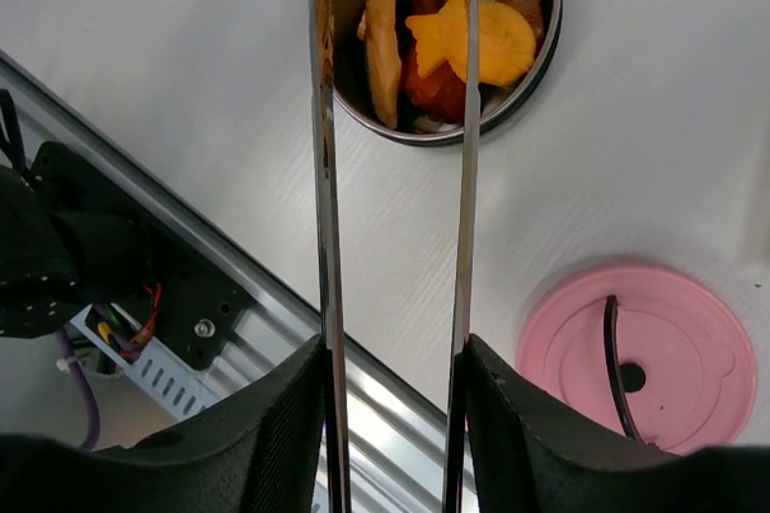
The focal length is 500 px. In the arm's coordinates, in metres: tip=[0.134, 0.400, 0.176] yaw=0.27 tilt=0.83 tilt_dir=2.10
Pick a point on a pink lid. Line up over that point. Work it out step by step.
Pink lid: pixel (681, 335)
Going straight down, the gripper lands at: (468, 286)
Gap right in the image ~ 0.116 m
Gap up in the image ~ -0.021 m
Image right, in the arm's axes = (cos(yaw), sin(yaw)) = (cos(0.27), sin(0.27)) = (0.964, 0.267)
Image up, in the arm's axes = (-sin(yaw), cos(yaw)) = (-0.267, 0.964)
Move = gap right * image right + gap up * image up = 0.116 * (0.964, 0.267) + (-0.021) * (-0.267, 0.964) = (0.117, 0.011) m
Goal = tip + move = (0.134, 0.400) + (0.117, 0.011) = (0.251, 0.411) m
Length of the move = sqrt(0.117**2 + 0.011**2) = 0.118 m
Lined up before moving (within 0.02 m)? 0.118 >= 0.02, so no
